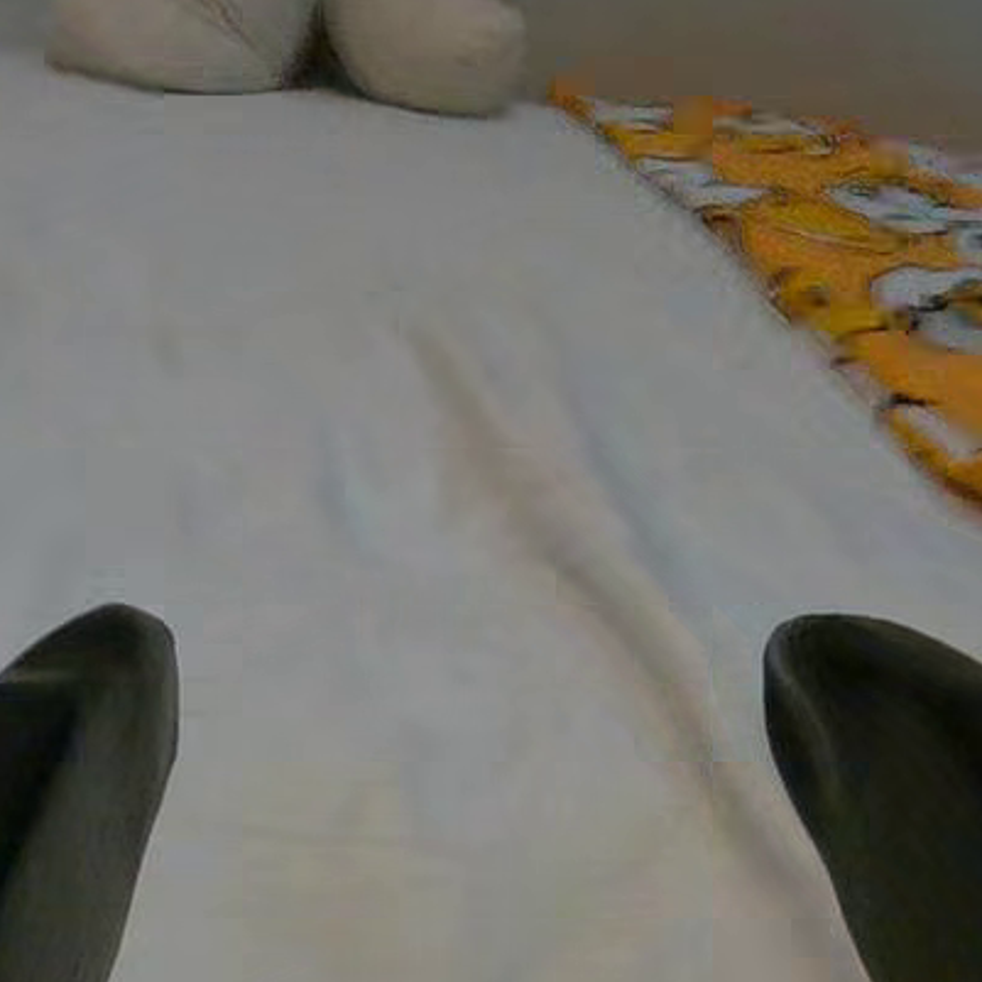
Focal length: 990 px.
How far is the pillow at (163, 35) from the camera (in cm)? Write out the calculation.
True span ≈ 24.1 cm
Endpoints: (52, 35), (307, 35)
Span in the image = 307 - 52 = 255 px
Depth = focal length × true span / span in the image = 990 × 24.1 / 255 = 93.6 cm
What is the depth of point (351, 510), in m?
0.363
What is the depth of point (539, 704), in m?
0.291
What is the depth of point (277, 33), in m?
0.950
